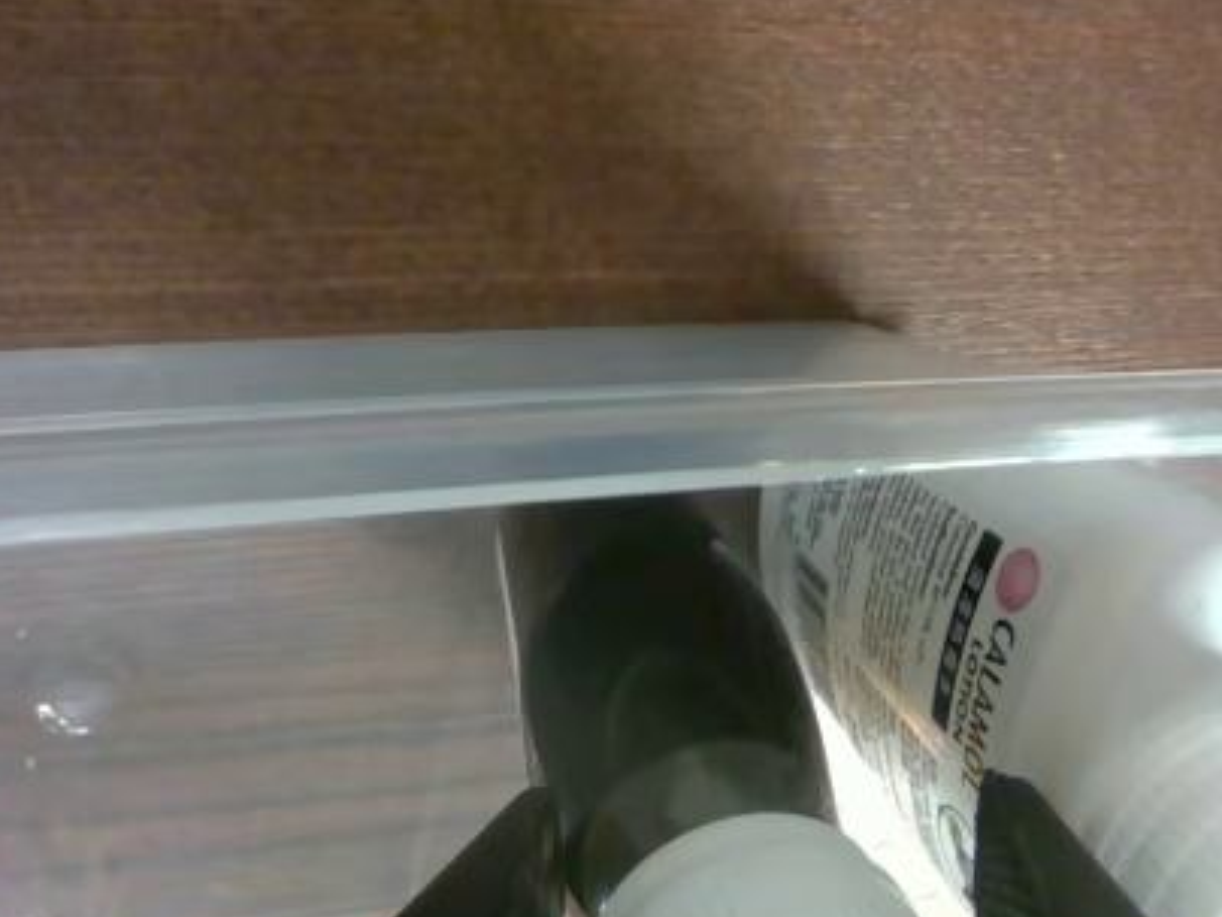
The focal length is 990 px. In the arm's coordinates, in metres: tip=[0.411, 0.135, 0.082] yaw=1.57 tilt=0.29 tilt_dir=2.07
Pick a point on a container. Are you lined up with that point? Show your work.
Container: at (146, 706)
Spot straight below the gripper: (610, 533)
Error right in the image ≈ -0.081 m
Error up in the image ≈ -0.026 m
Image right, in the arm's axes = (cos(yaw), sin(yaw)) = (cos(1.57), sin(1.57)) = (0.001, 1.000)
Image up, in the arm's axes = (-sin(yaw), cos(yaw)) = (-1.000, 0.001)
Move = error right · image right + error up · image up = -0.081 · (0.001, 1.000) + (-0.026) · (-1.000, 0.001) = (0.026, -0.081) m
Goal = tip + move = (0.411, 0.135) + (0.026, -0.081) = (0.437, 0.054) m
Distance to move = √(0.026² + (-0.081)²) = 0.085 m
Lined up (within 0.02 m)? 0.085 ≥ 0.02, so no
